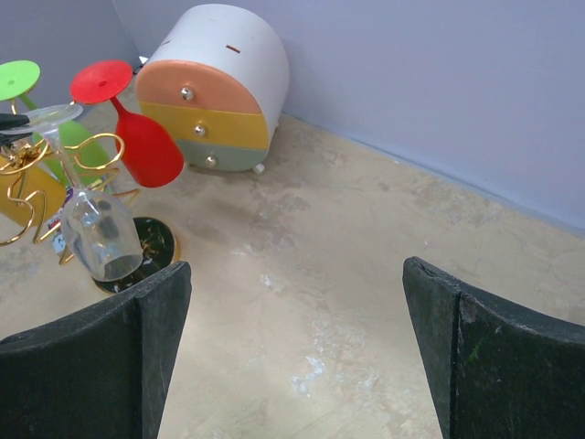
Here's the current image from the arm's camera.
**Question:** Which has the larger depth value, the surface at <226, 106> or the surface at <310, 38>?
**Answer:** The surface at <310, 38>.

**Question:** Would you say the surface at <450, 103> or the surface at <367, 401> is farther from the camera?
**Answer:** The surface at <450, 103>.

**Question:** Estimate the distance that separates the surface at <450, 103> and the surface at <289, 401>. A rough figure will do. Say it as you would aloud.
**Answer:** Five hundred thirty-six millimetres.

**Question:** what's the real distance the surface at <367, 401> to the surface at <226, 106>
A rough figure will do. Say it as you would aloud.
**Answer:** Four hundred eighty-nine millimetres.

**Question:** Distance from the surface at <310, 38> to the surface at <571, 146>? A rough figure will do. Say it as you would aloud.
**Answer:** Four hundred sixty-six millimetres.

**Question:** Tell me the distance between the camera and the surface at <289, 401>. A rough figure will do. Say it as you would aloud.
**Answer:** Five hundred fifteen millimetres.

**Question:** Range to the surface at <373, 58>? A rough figure will do. Say it as you would aloud.
**Answer:** Six hundred eleven millimetres.

